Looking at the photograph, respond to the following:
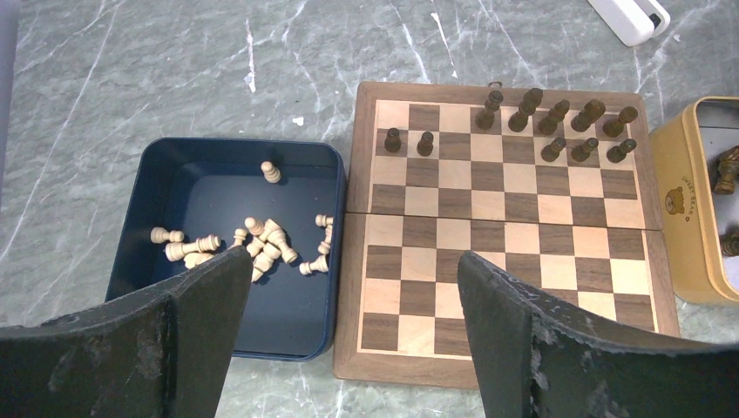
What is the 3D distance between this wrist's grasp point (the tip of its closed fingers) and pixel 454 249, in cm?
20.6

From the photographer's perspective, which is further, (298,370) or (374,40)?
(374,40)

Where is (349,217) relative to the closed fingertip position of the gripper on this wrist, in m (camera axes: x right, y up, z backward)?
(-0.011, 0.012, -0.200)

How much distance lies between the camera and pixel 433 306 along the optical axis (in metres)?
0.324

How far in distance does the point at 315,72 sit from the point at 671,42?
40.7 cm

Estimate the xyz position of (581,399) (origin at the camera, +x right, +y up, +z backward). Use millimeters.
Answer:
(36, -32, -63)

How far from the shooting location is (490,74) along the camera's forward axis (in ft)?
1.373

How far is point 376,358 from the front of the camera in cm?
31.4

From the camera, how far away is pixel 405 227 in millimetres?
345

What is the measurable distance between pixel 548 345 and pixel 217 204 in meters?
0.364

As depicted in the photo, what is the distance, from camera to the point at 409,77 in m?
0.421

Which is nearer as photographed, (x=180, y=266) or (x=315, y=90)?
(x=180, y=266)

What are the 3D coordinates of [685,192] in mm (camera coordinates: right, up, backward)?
(286, 17, -336)

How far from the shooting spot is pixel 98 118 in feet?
1.375

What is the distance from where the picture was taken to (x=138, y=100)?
0.424 metres

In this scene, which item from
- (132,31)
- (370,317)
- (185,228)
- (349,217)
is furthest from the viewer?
(132,31)

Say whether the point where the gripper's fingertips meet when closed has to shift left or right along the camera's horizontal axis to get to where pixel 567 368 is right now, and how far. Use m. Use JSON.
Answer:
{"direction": "right", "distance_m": 0.042}

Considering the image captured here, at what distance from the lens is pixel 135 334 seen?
2.99 inches

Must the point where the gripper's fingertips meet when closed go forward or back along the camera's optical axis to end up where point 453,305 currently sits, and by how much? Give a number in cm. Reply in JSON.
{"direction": "forward", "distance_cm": 17.5}

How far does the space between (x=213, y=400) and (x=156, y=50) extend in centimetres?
46.1

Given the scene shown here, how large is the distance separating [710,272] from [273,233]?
0.374m

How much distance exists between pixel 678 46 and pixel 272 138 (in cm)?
46.7

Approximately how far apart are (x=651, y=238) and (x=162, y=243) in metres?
0.459

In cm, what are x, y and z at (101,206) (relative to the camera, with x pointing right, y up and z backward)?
(-27.8, 0.5, -38.8)

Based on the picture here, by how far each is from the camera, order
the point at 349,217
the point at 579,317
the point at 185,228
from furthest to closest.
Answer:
1. the point at 185,228
2. the point at 349,217
3. the point at 579,317

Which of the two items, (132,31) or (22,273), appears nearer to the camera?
(22,273)

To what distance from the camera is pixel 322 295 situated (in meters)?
0.352
